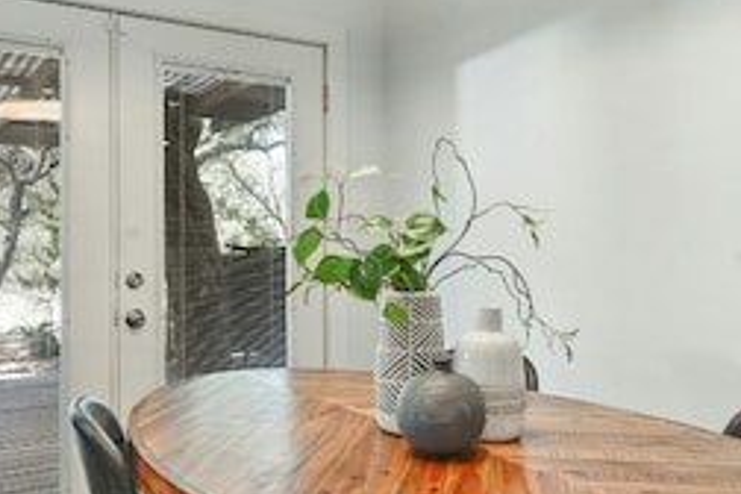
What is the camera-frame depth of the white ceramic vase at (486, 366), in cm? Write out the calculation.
Edge pixels: (474, 318), (520, 436)
True size across the view: about 24.9 cm
Size in pixels = sqrt((520 - 474)^2 + (436 - 318)^2) = 127 px
Focal length: about 800 px
Distance from the camera = focal length * true size / size in pixels = 800 * 24.9 / 127 = 156.9 cm
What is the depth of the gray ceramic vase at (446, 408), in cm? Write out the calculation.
Edge pixels: (441, 369), (442, 459)
True size across the view: about 16.2 cm
Size in pixels = sqrt((442 - 441)^2 + (459 - 369)^2) = 90 px
Distance from the camera = focal length * true size / size in pixels = 800 * 16.2 / 90 = 144.0 cm
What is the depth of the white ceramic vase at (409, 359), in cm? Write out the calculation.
Edge pixels: (404, 291), (399, 433)
True size across the view: about 29.1 cm
Size in pixels = sqrt((404 - 399)^2 + (433 - 291)^2) = 142 px
Distance from the camera = focal length * true size / size in pixels = 800 * 29.1 / 142 = 163.9 cm
